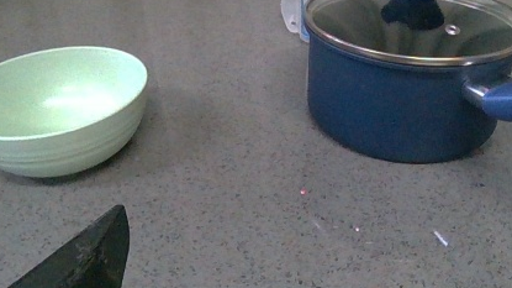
Laterally, the pot near (415, 73) lies away from the gripper tips by 8.0 centimeters to the right.
Straight-line range from the fingertips to the green bowl near (49, 110): 36.6 centimeters.
In the pointing direction, the distance still to close between the jaws and the pot near (415, 73) is 21.6 centimeters.
